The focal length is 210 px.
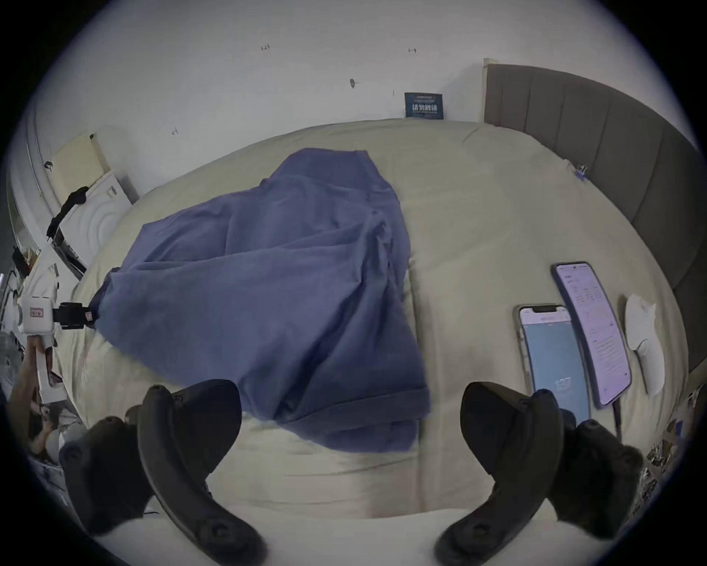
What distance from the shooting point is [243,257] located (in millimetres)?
192

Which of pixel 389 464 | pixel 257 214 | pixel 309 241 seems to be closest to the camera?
pixel 389 464

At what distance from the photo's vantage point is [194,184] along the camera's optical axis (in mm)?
511

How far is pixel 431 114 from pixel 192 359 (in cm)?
112.4

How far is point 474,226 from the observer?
0.207 meters

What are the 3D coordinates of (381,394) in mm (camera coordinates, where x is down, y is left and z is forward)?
(71, -18, 121)

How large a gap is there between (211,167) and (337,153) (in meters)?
0.671

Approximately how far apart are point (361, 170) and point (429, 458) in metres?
0.334

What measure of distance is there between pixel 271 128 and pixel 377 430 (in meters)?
1.126

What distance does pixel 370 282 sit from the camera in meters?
0.162

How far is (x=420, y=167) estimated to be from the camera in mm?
302

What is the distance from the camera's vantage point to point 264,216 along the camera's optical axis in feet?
0.770

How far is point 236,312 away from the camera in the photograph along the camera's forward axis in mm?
165

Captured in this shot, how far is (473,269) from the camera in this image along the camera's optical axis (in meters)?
0.176

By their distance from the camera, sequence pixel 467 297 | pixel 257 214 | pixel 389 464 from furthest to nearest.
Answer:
1. pixel 257 214
2. pixel 467 297
3. pixel 389 464

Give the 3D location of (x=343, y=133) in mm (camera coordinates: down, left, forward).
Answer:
(-443, 31, 519)

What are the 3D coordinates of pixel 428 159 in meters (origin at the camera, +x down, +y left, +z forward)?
(-0.223, -0.135, 0.320)

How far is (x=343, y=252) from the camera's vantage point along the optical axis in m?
0.180

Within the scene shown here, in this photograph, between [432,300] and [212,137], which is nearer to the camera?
[432,300]

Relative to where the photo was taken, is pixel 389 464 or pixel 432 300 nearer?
pixel 389 464

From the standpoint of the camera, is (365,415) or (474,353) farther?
(474,353)

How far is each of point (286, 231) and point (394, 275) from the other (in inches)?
5.00

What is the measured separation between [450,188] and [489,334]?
8.30 inches
